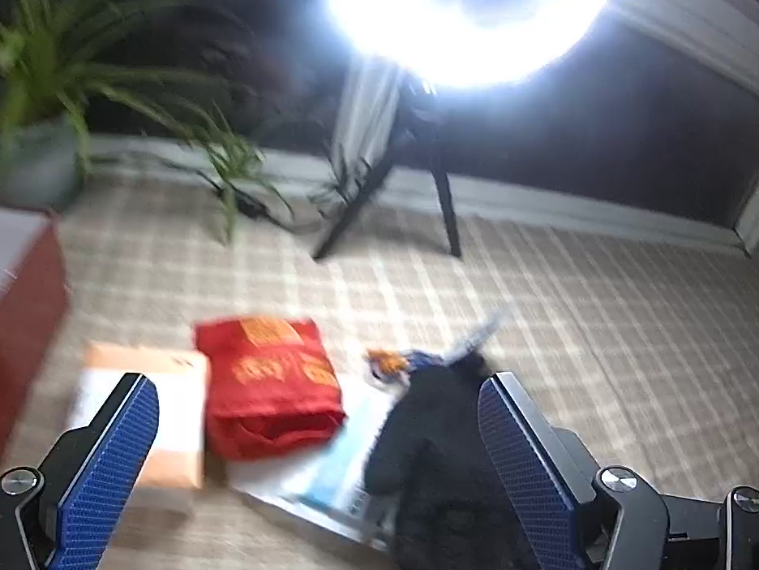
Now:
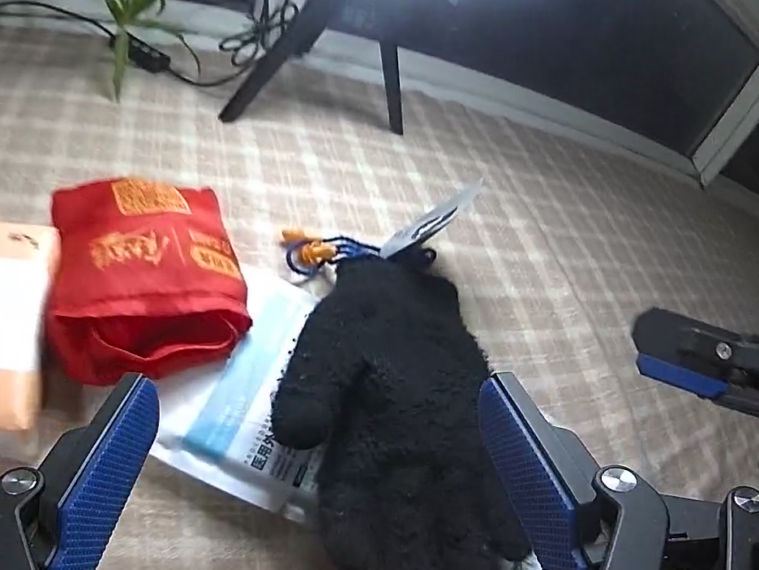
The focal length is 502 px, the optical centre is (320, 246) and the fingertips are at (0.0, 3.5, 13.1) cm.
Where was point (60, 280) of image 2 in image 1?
[213, 390]
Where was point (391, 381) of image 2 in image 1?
[446, 453]
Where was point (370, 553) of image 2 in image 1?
[429, 565]
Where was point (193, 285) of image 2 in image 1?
[307, 393]
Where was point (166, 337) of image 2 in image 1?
[289, 428]
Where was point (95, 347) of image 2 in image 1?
[240, 435]
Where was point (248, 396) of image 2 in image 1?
[346, 466]
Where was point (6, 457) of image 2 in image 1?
[173, 510]
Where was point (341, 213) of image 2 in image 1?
[412, 332]
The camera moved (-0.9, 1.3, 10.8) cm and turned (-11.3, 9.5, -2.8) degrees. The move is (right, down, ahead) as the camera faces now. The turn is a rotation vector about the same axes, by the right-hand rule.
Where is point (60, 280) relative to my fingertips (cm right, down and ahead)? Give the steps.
Match in image 1: (213, 390)
Lens distortion: too large to triangulate
Depth ≈ 20.8 cm
Right of the camera ≈ -12.0 cm
Down from the camera ≈ 1.6 cm
From the fingertips = (right, down, depth) - fingertips = (-12.0, 1.6, 20.8) - (0.0, 3.5, 13.1) = (-12.0, -1.9, 7.7) cm
Between the fingers? no
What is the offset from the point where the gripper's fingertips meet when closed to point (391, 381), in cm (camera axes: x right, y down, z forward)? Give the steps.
Match in image 1: (446, 453)
Lens distortion: too large to triangulate
Depth ≈ 22.2 cm
Right of the camera ≈ 3.3 cm
Down from the camera ≈ 6.2 cm
From the fingertips = (right, down, depth) - fingertips = (3.3, 6.2, 22.2) - (0.0, 3.5, 13.1) = (3.3, 2.7, 9.1) cm
Between the fingers? no
